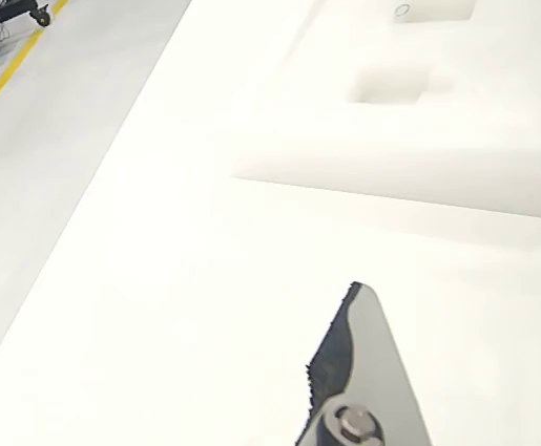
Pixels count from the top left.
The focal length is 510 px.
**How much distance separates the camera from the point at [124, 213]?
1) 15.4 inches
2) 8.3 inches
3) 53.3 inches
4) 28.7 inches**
1)

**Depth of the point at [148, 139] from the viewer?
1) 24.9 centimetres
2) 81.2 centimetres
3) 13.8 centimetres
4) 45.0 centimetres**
4)

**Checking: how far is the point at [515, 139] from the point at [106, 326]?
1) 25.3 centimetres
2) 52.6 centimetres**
1)

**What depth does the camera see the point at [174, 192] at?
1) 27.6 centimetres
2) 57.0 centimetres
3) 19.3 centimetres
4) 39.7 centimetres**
4)

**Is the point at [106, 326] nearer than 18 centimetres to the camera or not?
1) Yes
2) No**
2)

